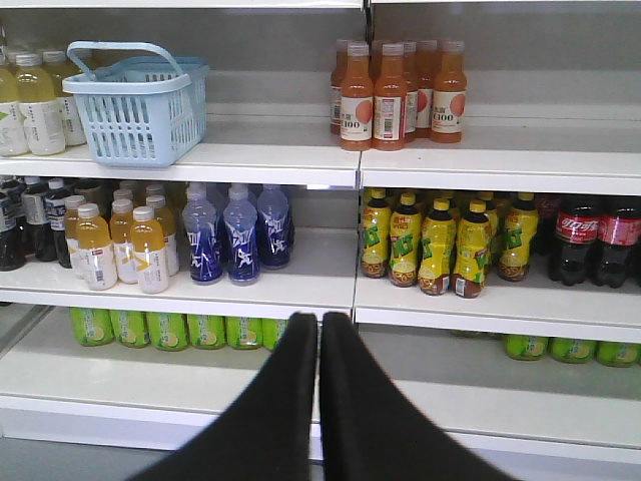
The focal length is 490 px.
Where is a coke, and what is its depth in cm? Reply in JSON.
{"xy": [579, 210], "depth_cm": 101.8}
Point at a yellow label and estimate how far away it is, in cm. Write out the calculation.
Location: (519, 229)
Edge pixels: (503, 236), (531, 240)
Apparent size = √((531 − 503)² + (240 − 236)²) = 28 px
Real size ≈ 5.7 cm
Distance from the camera = focal length × real size ÷ apparent size = 490 × 5.7 ÷ 28 = 99.8 cm
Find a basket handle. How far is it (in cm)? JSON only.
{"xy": [98, 45], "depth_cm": 80.6}
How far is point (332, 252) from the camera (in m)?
1.225
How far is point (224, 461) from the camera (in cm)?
6.1
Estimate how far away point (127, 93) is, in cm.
81.8
